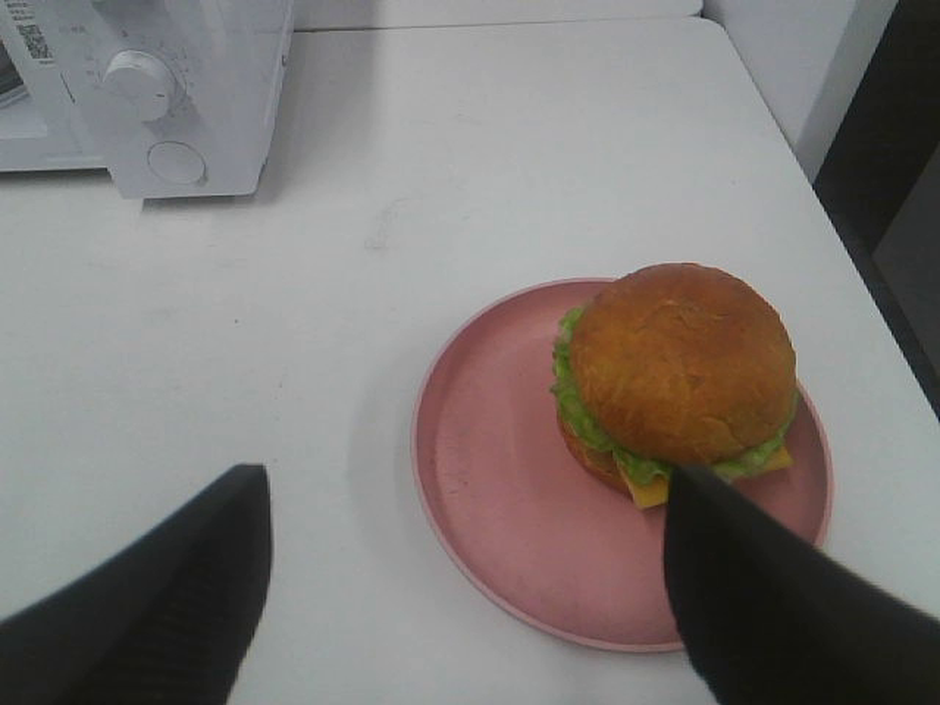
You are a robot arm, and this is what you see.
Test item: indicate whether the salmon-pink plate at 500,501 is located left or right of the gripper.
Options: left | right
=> right
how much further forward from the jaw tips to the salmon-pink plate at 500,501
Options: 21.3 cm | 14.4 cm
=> 21.3 cm
